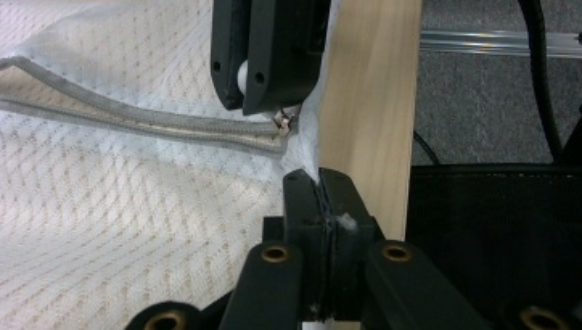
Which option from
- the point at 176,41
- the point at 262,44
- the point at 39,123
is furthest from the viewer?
the point at 176,41

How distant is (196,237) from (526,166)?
239mm

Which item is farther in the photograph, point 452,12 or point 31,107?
point 452,12

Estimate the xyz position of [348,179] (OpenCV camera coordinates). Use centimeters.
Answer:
(1.6, 0.4, 9.6)

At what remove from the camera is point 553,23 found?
98.1 centimetres

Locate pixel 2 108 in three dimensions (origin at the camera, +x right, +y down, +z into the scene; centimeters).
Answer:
(-12.8, -2.5, 15.1)

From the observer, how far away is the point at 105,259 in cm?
11.4

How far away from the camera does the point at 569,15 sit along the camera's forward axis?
0.993m

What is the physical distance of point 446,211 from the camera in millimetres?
233

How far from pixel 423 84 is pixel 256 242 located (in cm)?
92.3

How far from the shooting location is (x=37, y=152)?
0.138 m

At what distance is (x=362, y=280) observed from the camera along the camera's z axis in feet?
0.250

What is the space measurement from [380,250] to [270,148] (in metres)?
0.056

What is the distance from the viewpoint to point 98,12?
191 millimetres

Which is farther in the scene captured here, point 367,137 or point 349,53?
point 349,53

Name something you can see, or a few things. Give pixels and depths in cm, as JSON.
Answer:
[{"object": "zipper", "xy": [105, 119], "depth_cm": 14.4}]

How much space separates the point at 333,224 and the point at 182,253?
0.061 metres

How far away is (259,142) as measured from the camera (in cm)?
12.6
